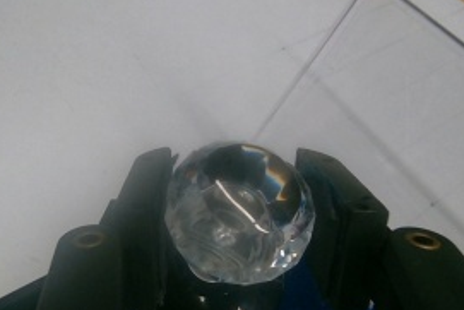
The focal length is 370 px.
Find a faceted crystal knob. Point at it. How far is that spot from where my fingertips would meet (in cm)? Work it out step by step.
Where the fingertips would meet: pixel (232, 191), depth: about 11.2 cm
Faceted crystal knob: pixel (240, 211), depth: about 8.9 cm
Forward = object depth - fingertip depth = 8.9 - 11.2 = -2.3 cm
Right of the fingertips: about 0.0 cm
Down from the fingertips: about 0.4 cm
Distance = sqrt(forward^2 + right^2 + down^2) = sqrt((-2.3)^2 + 0.0^2 + 0.4^2) = 2.3 cm
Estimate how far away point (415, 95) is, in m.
0.22
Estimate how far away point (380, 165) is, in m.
0.19
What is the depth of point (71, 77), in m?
0.20
